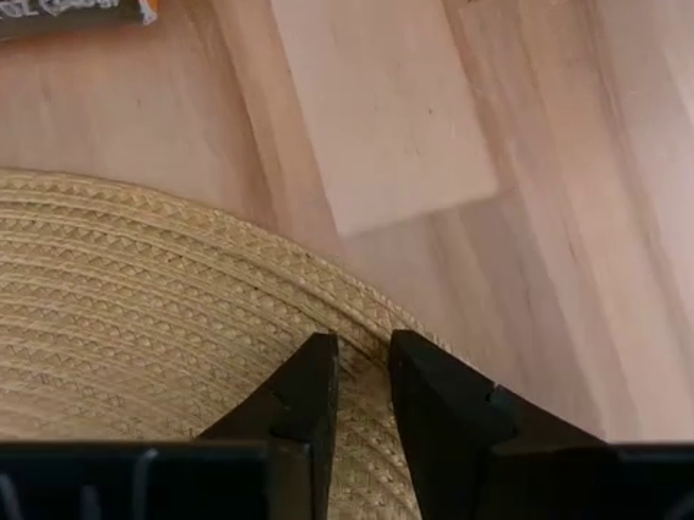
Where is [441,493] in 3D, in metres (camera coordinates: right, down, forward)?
(0.016, 0.040, 0.080)

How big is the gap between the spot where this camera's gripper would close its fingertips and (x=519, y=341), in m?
0.04

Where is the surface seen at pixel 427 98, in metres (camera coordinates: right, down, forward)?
(0.020, -0.040, 0.117)

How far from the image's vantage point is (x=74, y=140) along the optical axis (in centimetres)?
11.5

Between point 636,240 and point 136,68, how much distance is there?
130 millimetres

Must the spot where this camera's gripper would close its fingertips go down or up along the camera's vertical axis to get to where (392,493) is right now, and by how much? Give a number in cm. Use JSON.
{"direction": "down", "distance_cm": 3.2}

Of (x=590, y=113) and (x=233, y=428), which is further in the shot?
(x=590, y=113)

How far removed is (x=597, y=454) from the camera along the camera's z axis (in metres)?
0.04

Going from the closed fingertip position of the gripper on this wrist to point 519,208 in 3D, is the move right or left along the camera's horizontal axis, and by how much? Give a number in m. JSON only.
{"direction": "right", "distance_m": 0.036}

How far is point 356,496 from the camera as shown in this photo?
103mm

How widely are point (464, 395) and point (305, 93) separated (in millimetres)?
82

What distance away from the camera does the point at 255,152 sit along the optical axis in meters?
0.12

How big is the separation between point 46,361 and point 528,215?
0.391 feet

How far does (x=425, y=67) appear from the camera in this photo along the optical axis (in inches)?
4.67

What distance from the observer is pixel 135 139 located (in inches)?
4.53

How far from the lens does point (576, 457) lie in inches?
1.76

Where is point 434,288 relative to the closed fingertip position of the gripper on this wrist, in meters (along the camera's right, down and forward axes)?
(0.015, -0.013, 0.002)

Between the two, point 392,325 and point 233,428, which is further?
point 392,325

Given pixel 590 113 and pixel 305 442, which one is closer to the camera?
pixel 305 442

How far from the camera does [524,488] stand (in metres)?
0.06

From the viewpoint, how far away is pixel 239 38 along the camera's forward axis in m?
0.12

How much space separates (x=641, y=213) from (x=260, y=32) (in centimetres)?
10.3

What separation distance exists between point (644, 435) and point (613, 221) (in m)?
0.05

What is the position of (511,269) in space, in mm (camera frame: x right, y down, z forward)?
(38, 2, 112)

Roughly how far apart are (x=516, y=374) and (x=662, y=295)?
3.9 cm
